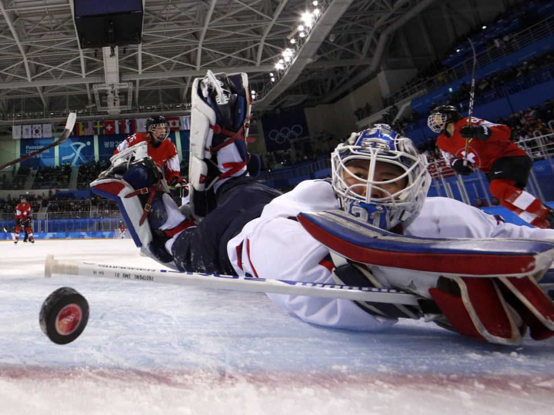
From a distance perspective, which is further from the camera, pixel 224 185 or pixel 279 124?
pixel 279 124

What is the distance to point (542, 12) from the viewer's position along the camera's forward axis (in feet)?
38.9

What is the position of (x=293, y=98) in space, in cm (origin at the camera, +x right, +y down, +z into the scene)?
(101, -665, 2268)

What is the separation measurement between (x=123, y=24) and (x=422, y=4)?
1251cm

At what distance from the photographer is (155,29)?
554 inches

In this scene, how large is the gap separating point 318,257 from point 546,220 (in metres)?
2.58

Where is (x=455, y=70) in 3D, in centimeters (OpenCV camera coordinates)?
(687, -526, 1426)

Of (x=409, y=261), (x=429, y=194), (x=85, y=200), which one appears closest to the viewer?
(x=409, y=261)

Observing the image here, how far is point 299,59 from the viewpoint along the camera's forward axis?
15.4 meters

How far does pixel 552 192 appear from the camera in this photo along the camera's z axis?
4588mm

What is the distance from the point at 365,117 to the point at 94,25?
14608mm

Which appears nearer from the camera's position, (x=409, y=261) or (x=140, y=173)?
(x=409, y=261)

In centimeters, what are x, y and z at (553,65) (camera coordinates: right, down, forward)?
(725, -374, 969)

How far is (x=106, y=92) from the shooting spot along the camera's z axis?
20.6m

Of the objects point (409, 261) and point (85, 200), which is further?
point (85, 200)

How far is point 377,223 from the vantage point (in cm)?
103

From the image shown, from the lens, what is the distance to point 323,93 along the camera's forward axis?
78.1ft

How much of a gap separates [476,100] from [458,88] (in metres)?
1.51

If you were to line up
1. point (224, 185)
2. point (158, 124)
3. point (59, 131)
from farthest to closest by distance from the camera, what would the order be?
1. point (59, 131)
2. point (158, 124)
3. point (224, 185)

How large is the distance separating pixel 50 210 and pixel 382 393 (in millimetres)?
21492

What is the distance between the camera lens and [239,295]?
1.68 m

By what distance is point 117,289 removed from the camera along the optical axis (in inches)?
70.2

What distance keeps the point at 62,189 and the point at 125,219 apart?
818 inches
